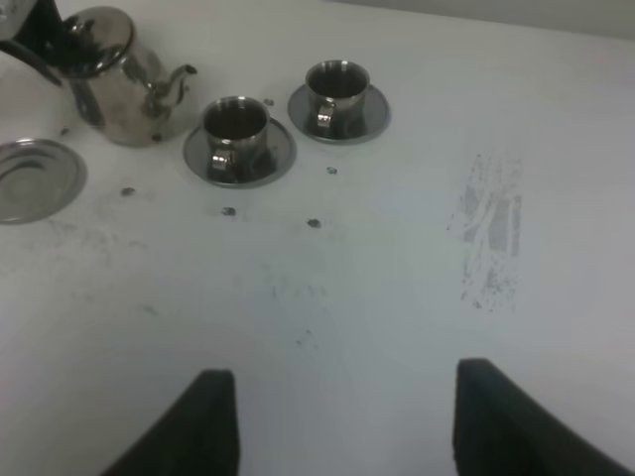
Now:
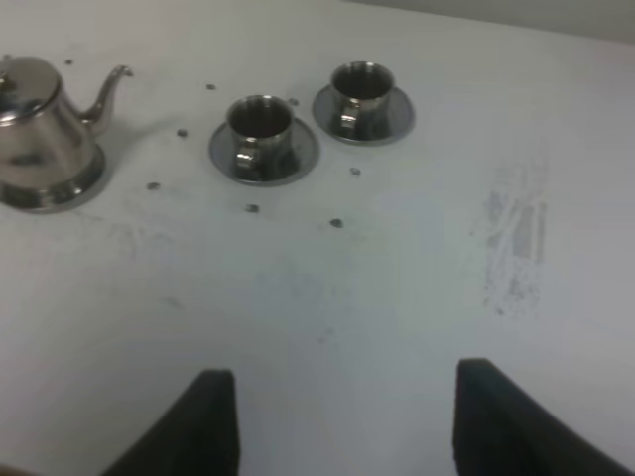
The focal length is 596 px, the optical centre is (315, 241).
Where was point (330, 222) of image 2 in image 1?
[307, 223]
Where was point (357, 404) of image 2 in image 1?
[337, 403]
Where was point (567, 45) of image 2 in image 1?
[540, 38]
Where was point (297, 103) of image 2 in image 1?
[272, 103]
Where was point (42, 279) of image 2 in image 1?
[16, 289]
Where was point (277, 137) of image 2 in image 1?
[252, 138]
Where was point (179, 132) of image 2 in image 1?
[153, 136]
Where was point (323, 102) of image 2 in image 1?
[299, 102]
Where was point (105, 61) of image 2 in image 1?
hidden
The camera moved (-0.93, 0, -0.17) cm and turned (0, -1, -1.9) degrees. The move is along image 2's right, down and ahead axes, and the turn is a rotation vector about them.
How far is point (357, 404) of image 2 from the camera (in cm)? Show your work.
Match in image 1: (337, 403)
Lens distortion: small
Without the rotation = (337, 403) rotated by (0, 1, 1.9) degrees = (342, 404)
Parallax in x = 342 − 357 = -15 px
Pixels from centre = 342 − 315 = 27 px
Depth = (focal length × move right − pixels from centre × move ahead) ÷ parallax = (596 × (-0.93) − 27 × (-0.17)) ÷ (-15) = (-554.28 − (-4.59)) ÷ (-15) = -549.69 ÷ (-15) = 36.6 cm
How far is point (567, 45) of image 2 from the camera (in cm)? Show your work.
Match in image 1: (540, 38)
Lens distortion: small
Without the rotation = (540, 38) rotated by (0, 1, 1.9) degrees = (559, 44)
Parallax in x = 559 − 567 = -8 px, too small to triangulate
Depth by eye ≈ 64.4 cm
